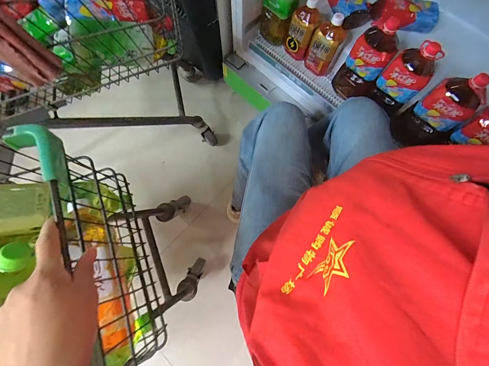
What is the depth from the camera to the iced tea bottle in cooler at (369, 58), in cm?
77.5
